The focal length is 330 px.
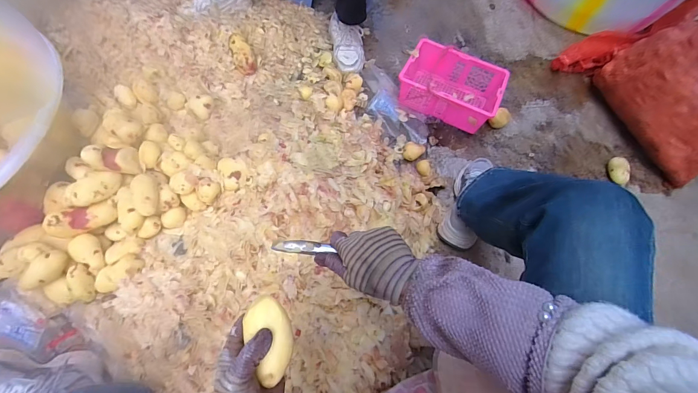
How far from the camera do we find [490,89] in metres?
1.044

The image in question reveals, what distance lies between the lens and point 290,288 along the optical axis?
2.221 feet

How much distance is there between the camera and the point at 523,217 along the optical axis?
47.7cm

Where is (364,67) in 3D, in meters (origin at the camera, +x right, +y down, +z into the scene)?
(0.052, -0.436, 1.134)

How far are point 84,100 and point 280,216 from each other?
739mm

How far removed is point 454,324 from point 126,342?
718mm

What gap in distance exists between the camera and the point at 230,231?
0.786 m

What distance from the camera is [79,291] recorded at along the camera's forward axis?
29.51 inches

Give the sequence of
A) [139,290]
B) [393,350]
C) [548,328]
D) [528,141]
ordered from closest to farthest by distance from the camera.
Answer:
[548,328] < [393,350] < [139,290] < [528,141]

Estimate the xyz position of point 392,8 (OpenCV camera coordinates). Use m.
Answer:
(0.169, -0.723, 1.293)

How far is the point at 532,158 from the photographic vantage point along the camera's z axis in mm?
988

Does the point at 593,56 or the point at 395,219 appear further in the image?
the point at 593,56

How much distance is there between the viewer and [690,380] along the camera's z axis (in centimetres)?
23.9

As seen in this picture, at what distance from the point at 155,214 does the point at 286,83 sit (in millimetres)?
556

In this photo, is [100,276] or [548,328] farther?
[100,276]

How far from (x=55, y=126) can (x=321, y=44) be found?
0.804 metres

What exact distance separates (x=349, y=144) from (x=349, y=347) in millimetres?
526

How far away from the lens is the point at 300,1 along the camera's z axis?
4.009 feet

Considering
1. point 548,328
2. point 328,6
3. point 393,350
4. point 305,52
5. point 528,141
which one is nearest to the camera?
point 548,328

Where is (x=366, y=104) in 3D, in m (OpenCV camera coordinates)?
(0.056, -0.289, 1.053)

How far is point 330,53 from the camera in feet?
3.688

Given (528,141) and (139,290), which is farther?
(528,141)

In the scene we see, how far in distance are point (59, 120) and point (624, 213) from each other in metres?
1.152
